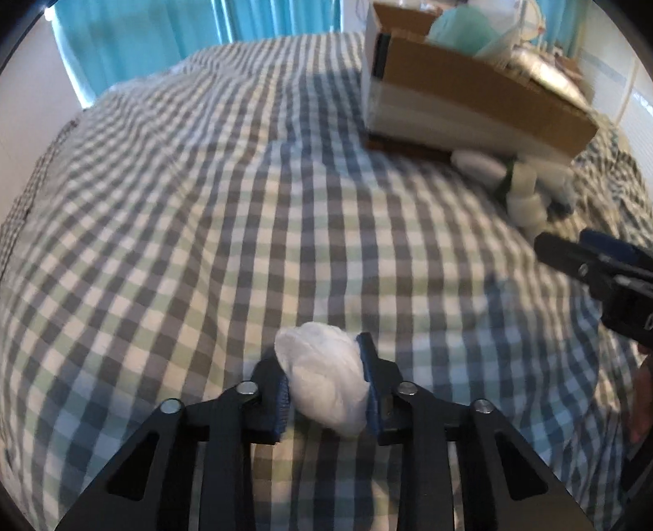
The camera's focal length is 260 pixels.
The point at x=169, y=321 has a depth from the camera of 3.7 inches.
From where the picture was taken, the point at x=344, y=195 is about 6.2 inches away.
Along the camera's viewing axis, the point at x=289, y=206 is 6.3 inches out.
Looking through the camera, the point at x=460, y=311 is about 4.8 inches away.
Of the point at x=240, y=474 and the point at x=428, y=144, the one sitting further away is the point at x=428, y=144.
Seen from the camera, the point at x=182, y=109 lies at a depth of 8.7 inches.
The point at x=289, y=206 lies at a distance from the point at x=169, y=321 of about 4.0 inches.
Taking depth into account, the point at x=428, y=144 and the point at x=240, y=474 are 8.9 inches apart.
